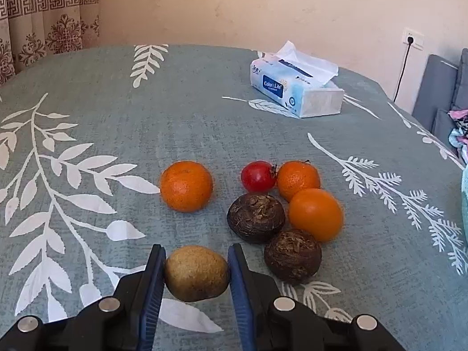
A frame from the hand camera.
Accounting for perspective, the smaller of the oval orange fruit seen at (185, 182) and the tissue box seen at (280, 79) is the oval orange fruit.
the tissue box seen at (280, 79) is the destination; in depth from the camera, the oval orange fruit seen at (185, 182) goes farther
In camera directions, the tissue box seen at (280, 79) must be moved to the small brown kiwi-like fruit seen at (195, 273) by 12 centimetres to the left, 18 centimetres down and 25 centimetres back.
